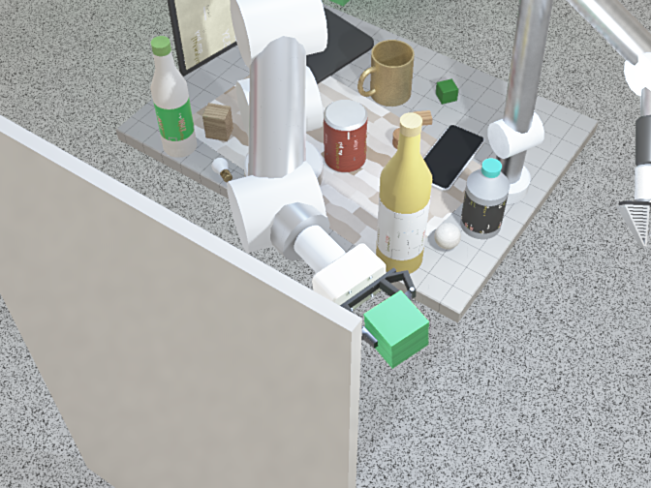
| the surface at (231, 235) observed depth | 8.5 ft. |
| the bottle at (404, 201) observed depth | 4.3 ft. |
| the mug at (388, 78) observed depth | 5.3 ft. |
